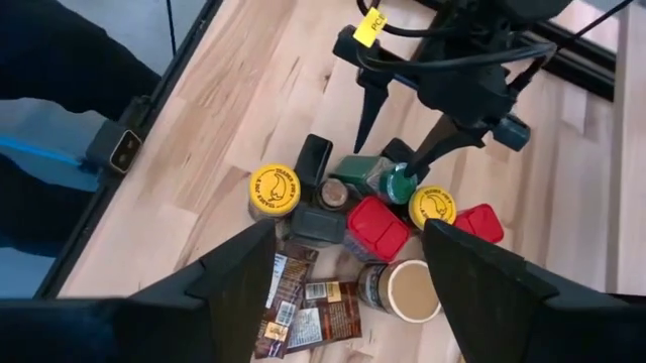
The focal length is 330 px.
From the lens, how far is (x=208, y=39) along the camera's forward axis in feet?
1.471

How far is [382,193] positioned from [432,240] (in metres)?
0.249

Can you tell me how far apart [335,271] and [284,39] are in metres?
0.333

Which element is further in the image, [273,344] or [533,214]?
[533,214]

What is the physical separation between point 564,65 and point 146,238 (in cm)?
69.6

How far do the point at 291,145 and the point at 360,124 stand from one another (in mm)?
157

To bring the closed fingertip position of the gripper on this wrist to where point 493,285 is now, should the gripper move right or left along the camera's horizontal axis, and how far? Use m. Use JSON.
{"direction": "right", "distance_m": 0.027}

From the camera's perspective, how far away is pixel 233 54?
45.1 centimetres

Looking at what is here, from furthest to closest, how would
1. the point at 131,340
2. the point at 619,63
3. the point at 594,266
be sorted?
1. the point at 594,266
2. the point at 619,63
3. the point at 131,340

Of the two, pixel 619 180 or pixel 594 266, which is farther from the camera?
pixel 594 266

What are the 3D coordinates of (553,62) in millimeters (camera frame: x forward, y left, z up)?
(557, -398, 203)

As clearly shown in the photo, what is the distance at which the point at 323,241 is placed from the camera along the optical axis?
33.7cm

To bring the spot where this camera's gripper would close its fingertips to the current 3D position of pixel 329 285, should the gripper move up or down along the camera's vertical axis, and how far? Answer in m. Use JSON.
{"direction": "down", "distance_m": 0.108}

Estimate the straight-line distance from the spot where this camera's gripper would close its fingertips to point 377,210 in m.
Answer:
0.251

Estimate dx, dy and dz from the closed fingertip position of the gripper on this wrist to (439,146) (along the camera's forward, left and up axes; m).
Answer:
(0.188, -0.097, 0.049)

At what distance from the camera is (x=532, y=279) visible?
0.064 metres

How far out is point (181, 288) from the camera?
0.206 feet

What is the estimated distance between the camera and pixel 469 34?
23.2 centimetres

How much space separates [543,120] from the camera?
54.1 centimetres

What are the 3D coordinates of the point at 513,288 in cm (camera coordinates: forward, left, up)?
(6.5, -3.8, -2.2)

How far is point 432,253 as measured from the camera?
0.101 m

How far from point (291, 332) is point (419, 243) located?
0.202m

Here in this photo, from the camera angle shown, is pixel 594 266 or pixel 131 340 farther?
pixel 594 266

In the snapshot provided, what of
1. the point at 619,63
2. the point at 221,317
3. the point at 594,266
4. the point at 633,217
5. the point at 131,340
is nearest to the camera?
the point at 131,340

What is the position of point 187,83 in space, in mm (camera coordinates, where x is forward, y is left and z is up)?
(426, 176, 127)

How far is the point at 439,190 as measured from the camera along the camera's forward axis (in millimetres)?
346

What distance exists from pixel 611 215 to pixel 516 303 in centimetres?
39.8
